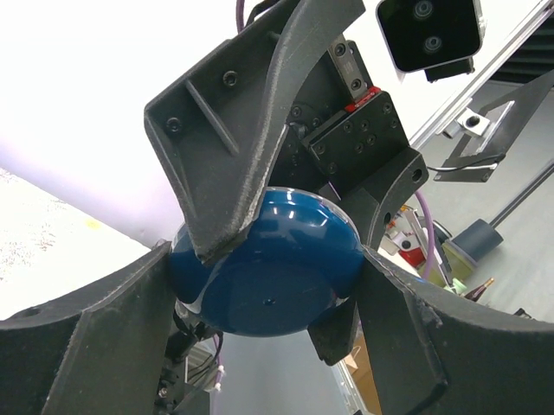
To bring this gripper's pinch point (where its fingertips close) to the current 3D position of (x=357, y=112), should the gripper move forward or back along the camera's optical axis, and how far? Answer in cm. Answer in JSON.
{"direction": "forward", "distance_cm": 2.7}

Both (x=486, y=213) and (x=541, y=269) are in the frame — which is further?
(x=486, y=213)

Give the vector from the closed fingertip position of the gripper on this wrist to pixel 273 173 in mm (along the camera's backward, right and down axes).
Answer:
(-46, 4, -39)

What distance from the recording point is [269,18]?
0.13 metres

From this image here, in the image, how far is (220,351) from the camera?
0.61 m

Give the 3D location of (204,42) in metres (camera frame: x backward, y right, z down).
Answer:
(-0.608, -0.118, -0.303)

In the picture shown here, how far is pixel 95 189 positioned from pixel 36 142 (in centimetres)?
13.0

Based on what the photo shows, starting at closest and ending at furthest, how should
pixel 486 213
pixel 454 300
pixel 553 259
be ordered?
pixel 454 300
pixel 553 259
pixel 486 213

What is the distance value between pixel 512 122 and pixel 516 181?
8.903 feet

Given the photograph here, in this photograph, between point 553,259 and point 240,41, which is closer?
point 240,41

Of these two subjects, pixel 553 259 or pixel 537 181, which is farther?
pixel 537 181

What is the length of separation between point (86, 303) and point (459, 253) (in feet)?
9.41

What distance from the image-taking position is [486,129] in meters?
0.71

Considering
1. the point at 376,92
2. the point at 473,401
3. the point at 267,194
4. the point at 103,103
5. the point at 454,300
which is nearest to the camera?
the point at 473,401

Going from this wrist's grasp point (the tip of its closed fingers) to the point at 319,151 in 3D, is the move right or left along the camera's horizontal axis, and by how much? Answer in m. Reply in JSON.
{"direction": "right", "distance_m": 0.028}

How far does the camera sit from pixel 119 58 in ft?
1.95

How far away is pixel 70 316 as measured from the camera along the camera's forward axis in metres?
0.07

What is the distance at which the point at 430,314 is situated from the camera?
0.08 meters

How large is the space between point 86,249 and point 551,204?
3149 mm

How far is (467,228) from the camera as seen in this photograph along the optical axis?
265.7 centimetres

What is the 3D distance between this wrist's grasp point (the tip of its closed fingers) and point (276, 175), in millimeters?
61

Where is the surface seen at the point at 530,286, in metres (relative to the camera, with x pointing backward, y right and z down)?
(-2.338, 1.813, 0.530)

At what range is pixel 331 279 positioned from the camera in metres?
0.12

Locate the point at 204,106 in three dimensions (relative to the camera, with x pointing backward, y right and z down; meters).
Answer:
(-0.130, -0.025, -0.040)

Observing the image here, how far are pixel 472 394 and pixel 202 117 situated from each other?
121mm

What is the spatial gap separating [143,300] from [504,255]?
3.08 meters

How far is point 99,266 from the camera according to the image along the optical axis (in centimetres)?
56.3
